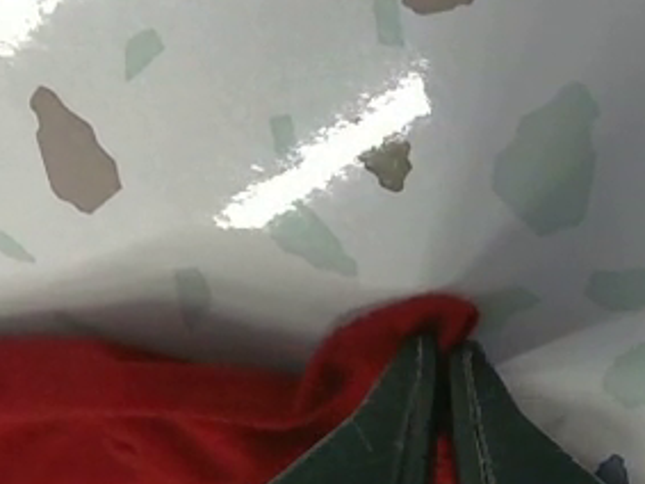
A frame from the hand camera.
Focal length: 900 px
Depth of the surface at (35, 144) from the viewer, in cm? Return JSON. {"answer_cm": 14.4}
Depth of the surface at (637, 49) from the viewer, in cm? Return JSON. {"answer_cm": 10.5}
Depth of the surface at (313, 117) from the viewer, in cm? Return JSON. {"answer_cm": 12.6}
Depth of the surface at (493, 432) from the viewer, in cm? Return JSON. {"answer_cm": 9.9}
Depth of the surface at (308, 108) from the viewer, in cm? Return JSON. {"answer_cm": 12.5}
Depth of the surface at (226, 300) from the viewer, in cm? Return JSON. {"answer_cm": 15.6}
